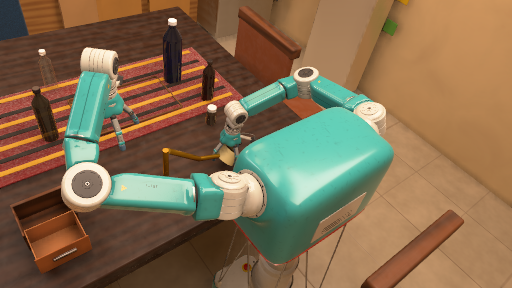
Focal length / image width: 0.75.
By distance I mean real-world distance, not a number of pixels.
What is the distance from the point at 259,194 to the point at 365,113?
0.465m

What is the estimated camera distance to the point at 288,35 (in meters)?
3.928

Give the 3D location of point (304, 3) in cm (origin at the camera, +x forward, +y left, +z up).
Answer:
(360.1, -45.0, 130.5)

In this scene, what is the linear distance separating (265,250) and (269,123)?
0.839 meters

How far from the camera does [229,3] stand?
3.482 meters

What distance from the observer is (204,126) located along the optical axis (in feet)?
5.586

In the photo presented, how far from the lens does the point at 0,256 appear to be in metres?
1.177

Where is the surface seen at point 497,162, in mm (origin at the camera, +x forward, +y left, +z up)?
(2707, -1686, -129)

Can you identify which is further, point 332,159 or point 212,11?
point 212,11

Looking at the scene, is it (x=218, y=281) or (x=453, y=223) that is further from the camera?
(x=218, y=281)

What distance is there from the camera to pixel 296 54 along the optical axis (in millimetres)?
1830

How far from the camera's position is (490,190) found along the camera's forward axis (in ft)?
9.256

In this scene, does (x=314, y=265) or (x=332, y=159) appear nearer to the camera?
(x=332, y=159)

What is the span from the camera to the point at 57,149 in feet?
4.851

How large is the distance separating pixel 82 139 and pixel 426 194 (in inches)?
97.60

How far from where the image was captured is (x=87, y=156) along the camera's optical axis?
0.799 meters

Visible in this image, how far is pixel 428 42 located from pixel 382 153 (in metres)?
2.109

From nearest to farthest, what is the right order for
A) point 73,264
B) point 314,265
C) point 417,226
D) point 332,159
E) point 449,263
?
point 332,159 < point 73,264 < point 314,265 < point 449,263 < point 417,226

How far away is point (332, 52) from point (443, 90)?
0.897m

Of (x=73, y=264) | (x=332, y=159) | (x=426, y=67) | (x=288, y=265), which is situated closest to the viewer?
(x=332, y=159)

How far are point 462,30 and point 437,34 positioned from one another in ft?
0.571

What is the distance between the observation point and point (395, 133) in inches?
122.65

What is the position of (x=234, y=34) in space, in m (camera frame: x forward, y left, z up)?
(3.783, 0.210, 1.068)
